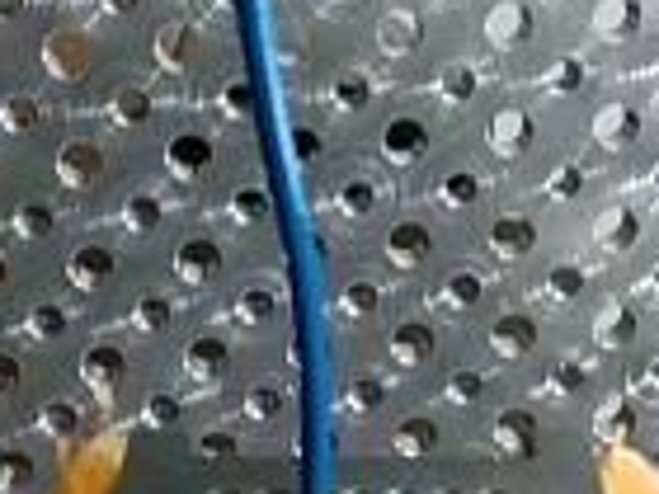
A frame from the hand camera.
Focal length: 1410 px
Tell me the distance from the camera to the spot at (x=101, y=336). Use a full sentence.
The spot at (x=101, y=336) is at a depth of 27 cm.
How far off is the spot at (x=515, y=491) from whoever took this picture? Use a full sentence.
In camera coordinates, the spot at (x=515, y=491) has a depth of 11 cm.
how far away is the spot at (x=402, y=312) from the spot at (x=360, y=397)
Use a full sentence.
Measured in 3D, the distance from the spot at (x=360, y=397) to the spot at (x=402, y=312) is 2 cm.
For the log: distance between the spot at (x=416, y=162) and the spot at (x=101, y=336)? Use a full sentence.
The direct distance between the spot at (x=416, y=162) and the spot at (x=101, y=336) works out to 7 cm.
